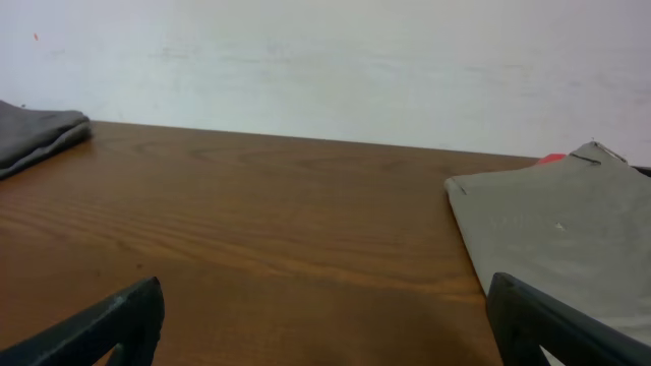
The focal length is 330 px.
which one is more distant the spot at 24,246 or the spot at 371,296

the spot at 24,246

The spot at 552,279 and the spot at 515,59: which of them is farther from the lens?

the spot at 515,59

What is the depth value of the spot at 489,138?

around 55.7 centimeters

The spot at 372,301 closer than 10 centimeters to the lens? Reply YES or NO.

NO

